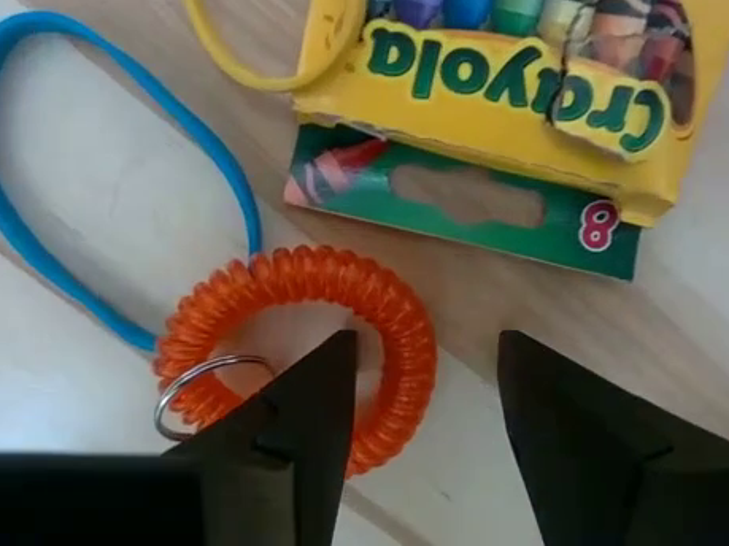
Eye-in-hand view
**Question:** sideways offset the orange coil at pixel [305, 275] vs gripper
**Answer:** That's 1 in to the left.

